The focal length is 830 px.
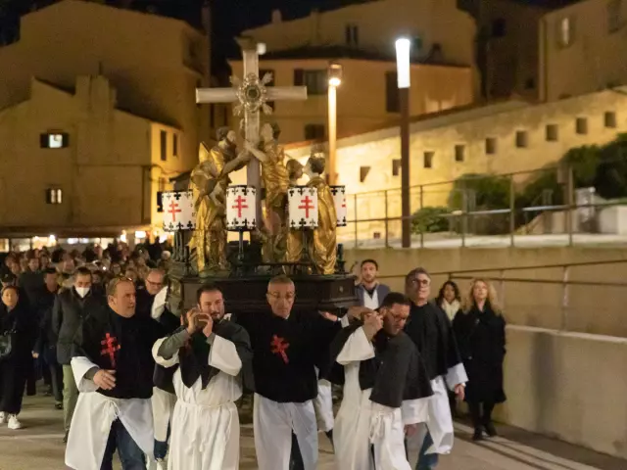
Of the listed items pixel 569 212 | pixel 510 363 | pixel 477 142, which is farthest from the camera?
pixel 477 142

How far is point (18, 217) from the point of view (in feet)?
118

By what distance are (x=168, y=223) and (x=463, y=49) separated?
2986 centimetres

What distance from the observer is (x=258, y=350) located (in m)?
6.09

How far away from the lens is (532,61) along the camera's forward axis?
39625 mm

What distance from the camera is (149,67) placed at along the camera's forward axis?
3731 centimetres

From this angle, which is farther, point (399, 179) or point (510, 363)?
point (399, 179)

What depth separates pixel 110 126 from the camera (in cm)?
3538

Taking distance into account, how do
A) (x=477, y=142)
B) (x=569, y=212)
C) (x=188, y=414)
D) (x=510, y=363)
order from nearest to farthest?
(x=188, y=414)
(x=510, y=363)
(x=569, y=212)
(x=477, y=142)

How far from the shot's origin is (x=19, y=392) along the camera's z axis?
9.59 meters

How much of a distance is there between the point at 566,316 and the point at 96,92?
1135 inches

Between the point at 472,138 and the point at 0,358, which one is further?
the point at 472,138

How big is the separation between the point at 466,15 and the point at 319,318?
109 feet

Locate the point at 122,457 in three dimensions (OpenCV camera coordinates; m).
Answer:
(-1.42, 1.66, 6.18)

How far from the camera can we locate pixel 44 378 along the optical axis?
1245 centimetres

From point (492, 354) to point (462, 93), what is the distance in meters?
29.3

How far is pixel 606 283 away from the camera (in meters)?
8.40

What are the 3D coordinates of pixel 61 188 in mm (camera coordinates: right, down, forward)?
(-10966, -2023, 35969)

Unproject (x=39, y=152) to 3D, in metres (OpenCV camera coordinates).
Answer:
(-11.87, -3.59, 35.88)

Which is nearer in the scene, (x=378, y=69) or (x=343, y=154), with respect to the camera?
(x=343, y=154)

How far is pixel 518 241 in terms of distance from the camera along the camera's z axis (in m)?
15.4

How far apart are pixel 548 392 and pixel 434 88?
28.2 meters

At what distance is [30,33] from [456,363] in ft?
114
